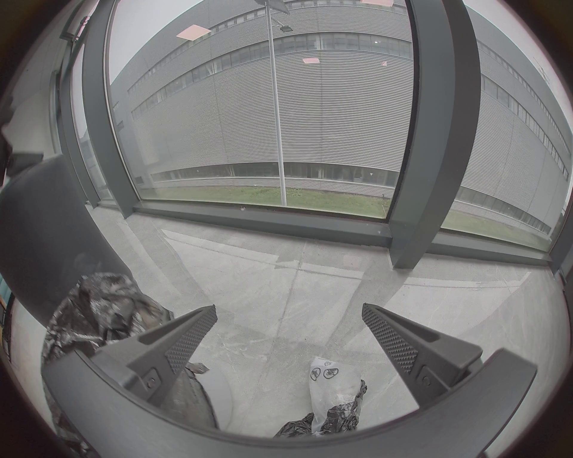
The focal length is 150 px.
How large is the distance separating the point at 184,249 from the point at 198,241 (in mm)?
55

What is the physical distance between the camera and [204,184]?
57.9 cm

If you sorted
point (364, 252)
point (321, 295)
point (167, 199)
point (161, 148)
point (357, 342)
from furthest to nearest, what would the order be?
point (167, 199), point (161, 148), point (364, 252), point (321, 295), point (357, 342)

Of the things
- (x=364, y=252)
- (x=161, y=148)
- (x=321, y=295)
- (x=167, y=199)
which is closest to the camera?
(x=321, y=295)

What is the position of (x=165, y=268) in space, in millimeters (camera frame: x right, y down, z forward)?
(-384, 123, 413)

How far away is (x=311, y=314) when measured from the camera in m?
0.298

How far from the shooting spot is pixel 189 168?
54.7 centimetres

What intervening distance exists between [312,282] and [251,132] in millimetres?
451

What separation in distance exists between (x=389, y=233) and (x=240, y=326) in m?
0.450

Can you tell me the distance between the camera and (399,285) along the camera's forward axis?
0.316 metres

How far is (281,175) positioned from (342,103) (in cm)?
26.8

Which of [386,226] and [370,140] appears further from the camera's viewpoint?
[386,226]

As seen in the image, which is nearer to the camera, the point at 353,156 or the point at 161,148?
the point at 353,156

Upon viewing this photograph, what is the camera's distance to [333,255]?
0.417m

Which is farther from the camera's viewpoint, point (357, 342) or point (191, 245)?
point (191, 245)

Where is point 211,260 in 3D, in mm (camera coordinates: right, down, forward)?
(-222, 92, 432)

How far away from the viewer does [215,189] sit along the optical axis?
579 millimetres

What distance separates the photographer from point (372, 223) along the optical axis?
1.446 feet

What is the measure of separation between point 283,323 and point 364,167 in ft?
1.435

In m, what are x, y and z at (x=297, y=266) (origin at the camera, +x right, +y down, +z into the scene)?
(0.030, 0.096, 0.399)

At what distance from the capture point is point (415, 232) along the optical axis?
281 mm

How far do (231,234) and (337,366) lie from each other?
47.2cm

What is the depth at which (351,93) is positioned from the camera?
0.282 metres
